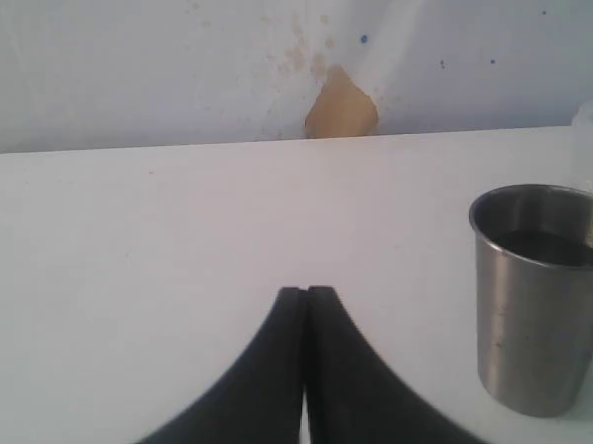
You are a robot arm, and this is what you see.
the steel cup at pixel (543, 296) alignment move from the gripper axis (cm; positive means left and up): [-12.3, -7.1]
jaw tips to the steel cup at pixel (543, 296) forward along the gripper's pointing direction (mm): 115
